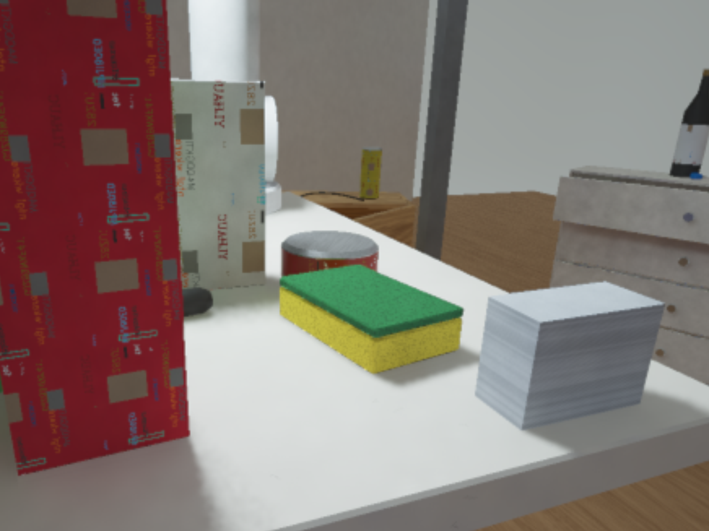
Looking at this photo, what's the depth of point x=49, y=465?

Its depth is about 24.0 centimetres.

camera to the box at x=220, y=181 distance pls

Looks like 45.7 centimetres.

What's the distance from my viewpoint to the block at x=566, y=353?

It's 29.5 centimetres away.

